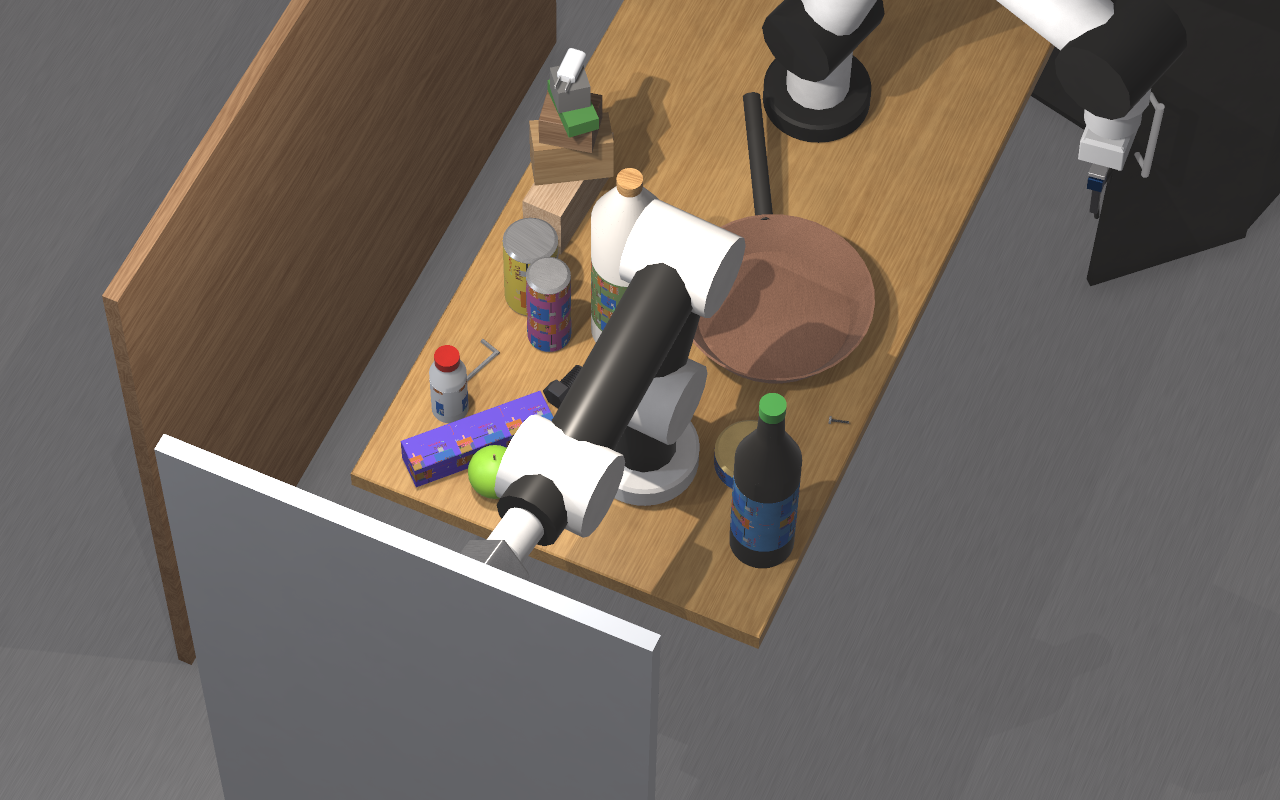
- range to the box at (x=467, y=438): 4.18 metres
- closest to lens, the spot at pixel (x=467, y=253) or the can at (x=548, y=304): the can at (x=548, y=304)
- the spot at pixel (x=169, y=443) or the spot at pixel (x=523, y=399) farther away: the spot at pixel (x=523, y=399)
